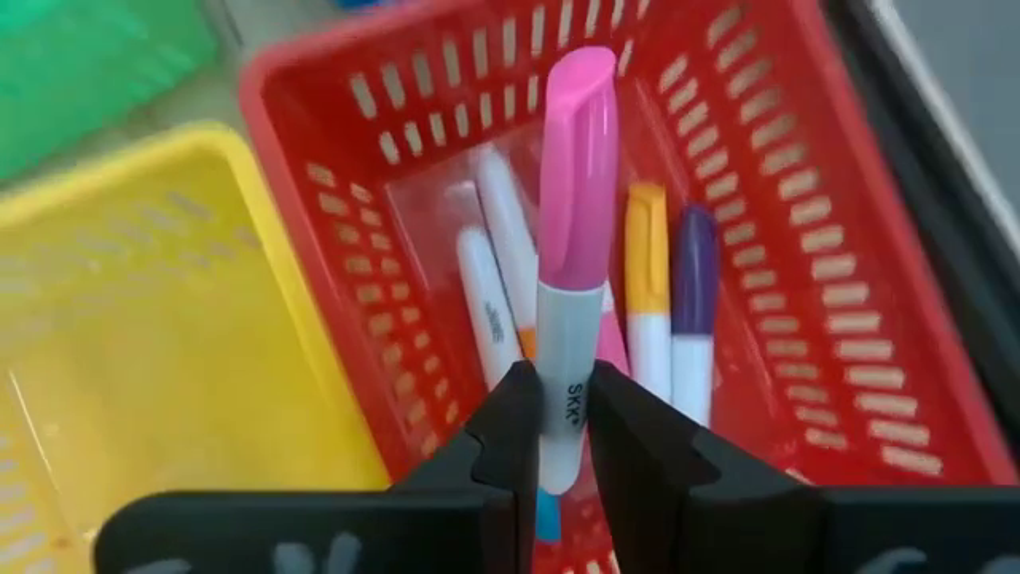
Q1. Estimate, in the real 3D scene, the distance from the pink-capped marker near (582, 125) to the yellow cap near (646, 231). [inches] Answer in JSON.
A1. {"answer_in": 3.0}

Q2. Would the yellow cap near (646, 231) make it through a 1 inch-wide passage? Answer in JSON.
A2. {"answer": true}

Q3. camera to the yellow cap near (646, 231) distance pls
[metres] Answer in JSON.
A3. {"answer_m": 0.145}

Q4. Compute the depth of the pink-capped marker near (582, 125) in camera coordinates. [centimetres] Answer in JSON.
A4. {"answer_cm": 7.5}

